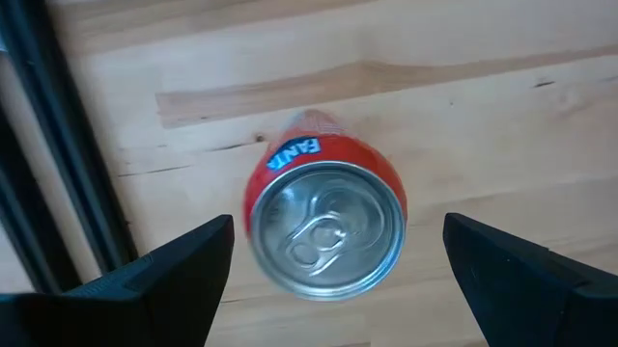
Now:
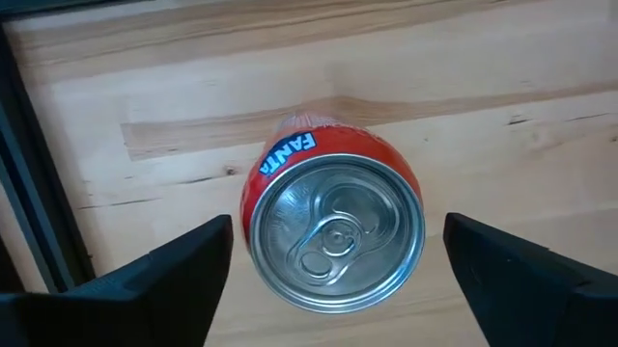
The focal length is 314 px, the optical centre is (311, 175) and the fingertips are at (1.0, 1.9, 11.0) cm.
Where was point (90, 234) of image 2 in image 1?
[128, 201]
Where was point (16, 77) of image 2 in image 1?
[58, 49]
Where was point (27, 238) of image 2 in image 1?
[73, 205]
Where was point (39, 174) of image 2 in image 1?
[81, 143]
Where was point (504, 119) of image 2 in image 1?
[530, 81]
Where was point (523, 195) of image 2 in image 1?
[549, 158]
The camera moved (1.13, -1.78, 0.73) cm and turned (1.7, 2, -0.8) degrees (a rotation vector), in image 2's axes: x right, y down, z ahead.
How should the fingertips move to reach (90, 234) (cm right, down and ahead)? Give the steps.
Same point in image 1: (128, 201)
Lens distortion: small
Without the rotation = (128, 201) rotated by (-1.7, -2, 0.8) degrees = (112, 208)
Parallax in y = 208 - 234 = -26 px
Pixels from centre = 208 - 175 = 33 px
Depth = (focal length * move down - pixels from centre * move ahead) / parallax = (314 * (-1.78) - 33 * 0.73) / (-26) = (-558.92 - 24.09) / (-26) = -583.01 / (-26) = 22.4 cm
Right of the camera ≈ -16.0 cm
Down from the camera ≈ 4.3 cm
Offset = (right, down, depth) - fingertips = (-16.0, 4.3, 22.4) - (1.0, 1.9, 11.0) = (-17.0, 2.4, 11.4) cm
Would closing now pinch that exact spot? no
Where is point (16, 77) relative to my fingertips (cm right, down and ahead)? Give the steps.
Same point in image 1: (58, 49)
Lens distortion: small
Without the rotation = (58, 49) rotated by (-1.7, -2, 0.8) degrees = (44, 53)
Parallax in x = 44 - 16 = 28 px
Pixels from centre = 44 - 311 = -267 px
Depth = (focal length * move right - pixels from centre * move ahead) / parallax = (314 * 1.13 - (-267) * 0.73) / 28 = (354.82 - (-194.91)) / 28 = 549.73 / 28 = 19.6 cm
Right of the camera ≈ -18.6 cm
Down from the camera ≈ -6.2 cm
Offset = (right, down, depth) - fingertips = (-18.6, -6.2, 19.6) - (1.0, 1.9, 11.0) = (-19.6, -8.1, 8.6) cm
Would closing now pinch that exact spot? no
